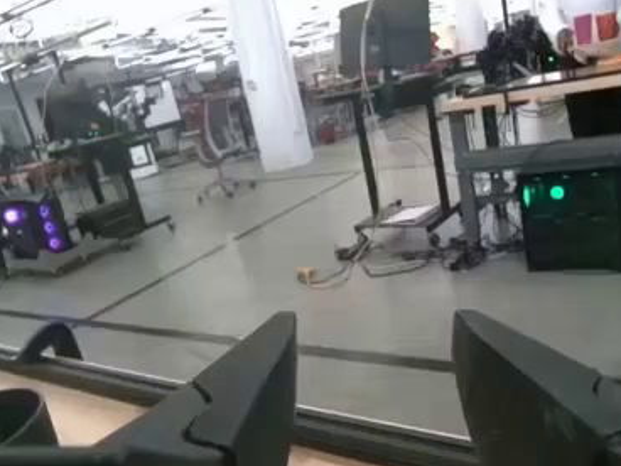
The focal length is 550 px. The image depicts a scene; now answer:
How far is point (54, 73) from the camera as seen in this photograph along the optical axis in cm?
507.3

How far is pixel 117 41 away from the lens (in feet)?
17.505

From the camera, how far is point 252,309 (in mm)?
2970

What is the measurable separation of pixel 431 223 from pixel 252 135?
3043 mm

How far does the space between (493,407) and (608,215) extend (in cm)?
267.4

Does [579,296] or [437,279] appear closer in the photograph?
[579,296]

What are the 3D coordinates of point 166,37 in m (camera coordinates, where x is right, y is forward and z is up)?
(-1.426, 5.451, 1.929)

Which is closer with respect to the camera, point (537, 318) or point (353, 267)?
point (537, 318)

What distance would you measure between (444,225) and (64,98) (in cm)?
335.9

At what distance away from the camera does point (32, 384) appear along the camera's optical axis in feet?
2.006

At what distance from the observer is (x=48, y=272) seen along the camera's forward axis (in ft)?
14.852

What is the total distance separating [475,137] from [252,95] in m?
3.026

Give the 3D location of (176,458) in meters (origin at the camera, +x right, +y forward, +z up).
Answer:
(-0.013, 0.052, -0.021)

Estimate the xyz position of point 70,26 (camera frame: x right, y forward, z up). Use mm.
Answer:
(-2278, 5224, 1959)

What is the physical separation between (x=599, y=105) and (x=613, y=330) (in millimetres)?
1370

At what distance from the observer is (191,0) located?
214.04 inches

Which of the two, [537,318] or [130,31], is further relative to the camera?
[130,31]

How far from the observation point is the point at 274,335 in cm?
9.4

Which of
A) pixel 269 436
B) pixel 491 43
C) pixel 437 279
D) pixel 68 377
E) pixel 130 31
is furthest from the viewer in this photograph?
pixel 130 31

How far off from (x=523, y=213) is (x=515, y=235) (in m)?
0.384

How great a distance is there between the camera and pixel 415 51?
121.54 inches

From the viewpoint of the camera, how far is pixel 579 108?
112.51 inches

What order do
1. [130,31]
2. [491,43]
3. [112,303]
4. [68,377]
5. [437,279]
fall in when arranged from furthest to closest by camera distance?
1. [130,31]
2. [112,303]
3. [491,43]
4. [437,279]
5. [68,377]
